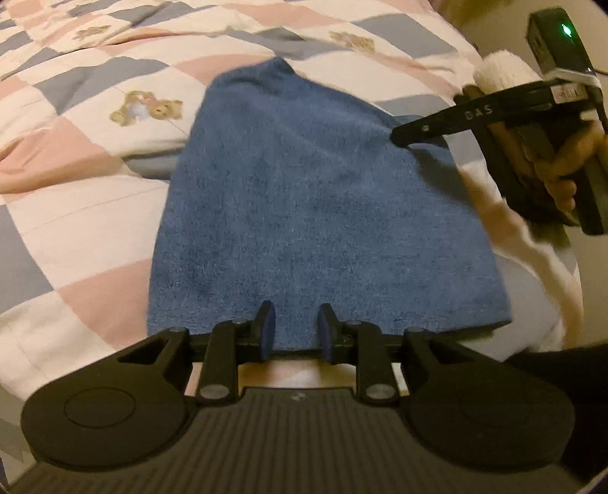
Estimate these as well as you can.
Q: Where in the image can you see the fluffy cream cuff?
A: <498, 68>
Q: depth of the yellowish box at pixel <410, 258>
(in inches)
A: The camera can't see the yellowish box from here.
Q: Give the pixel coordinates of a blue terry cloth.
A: <323, 198>
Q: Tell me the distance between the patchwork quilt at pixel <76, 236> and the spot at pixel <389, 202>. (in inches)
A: 9.2 inches
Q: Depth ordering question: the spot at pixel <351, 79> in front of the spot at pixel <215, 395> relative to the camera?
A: nope
